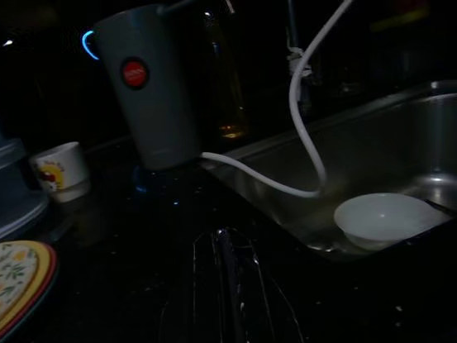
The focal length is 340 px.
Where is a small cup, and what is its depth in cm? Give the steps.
Pixel: (61, 169)
Endpoints: (39, 183), (86, 164)
Apparent size = sqrt((86 - 39)^2 + (183 - 164)^2) = 51 px
True size: about 7.9 cm
Depth = focal length * true size / apparent size = 340 * 7.9 / 51 = 52.7 cm
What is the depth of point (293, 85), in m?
0.495
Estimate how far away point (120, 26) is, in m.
0.478
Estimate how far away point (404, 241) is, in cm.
23.2
